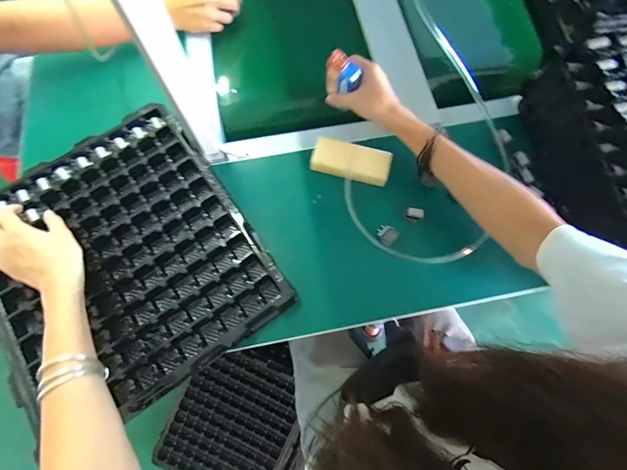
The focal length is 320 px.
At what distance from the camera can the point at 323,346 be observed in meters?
0.598

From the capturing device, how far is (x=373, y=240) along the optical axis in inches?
18.97

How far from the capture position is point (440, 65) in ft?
2.056

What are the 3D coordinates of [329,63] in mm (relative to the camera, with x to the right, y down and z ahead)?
(23, -250, 463)

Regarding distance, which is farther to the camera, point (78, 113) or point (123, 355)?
point (78, 113)

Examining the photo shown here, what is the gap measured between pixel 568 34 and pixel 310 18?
460 mm

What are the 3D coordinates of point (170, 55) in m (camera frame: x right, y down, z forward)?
(-0.281, -0.353, 0.619)

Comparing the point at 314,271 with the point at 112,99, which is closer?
the point at 314,271

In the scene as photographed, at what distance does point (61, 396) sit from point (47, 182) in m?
0.348

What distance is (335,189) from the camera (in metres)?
0.508

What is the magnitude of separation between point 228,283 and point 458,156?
1.186ft

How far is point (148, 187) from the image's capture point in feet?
1.589

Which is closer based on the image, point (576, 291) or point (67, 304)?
point (576, 291)

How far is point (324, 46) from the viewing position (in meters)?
0.635

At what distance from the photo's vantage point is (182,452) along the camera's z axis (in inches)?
36.37

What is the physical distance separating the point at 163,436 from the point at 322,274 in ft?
2.706

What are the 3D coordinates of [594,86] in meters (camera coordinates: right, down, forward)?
(0.360, -0.190, 0.414)

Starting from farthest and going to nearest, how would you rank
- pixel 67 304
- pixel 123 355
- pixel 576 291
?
1. pixel 123 355
2. pixel 67 304
3. pixel 576 291

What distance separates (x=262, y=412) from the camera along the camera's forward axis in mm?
915

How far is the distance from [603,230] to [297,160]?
16.79 inches

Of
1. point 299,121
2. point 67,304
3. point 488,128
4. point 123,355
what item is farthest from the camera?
point 299,121

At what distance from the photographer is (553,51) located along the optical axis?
45.4 cm

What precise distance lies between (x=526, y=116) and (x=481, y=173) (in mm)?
218
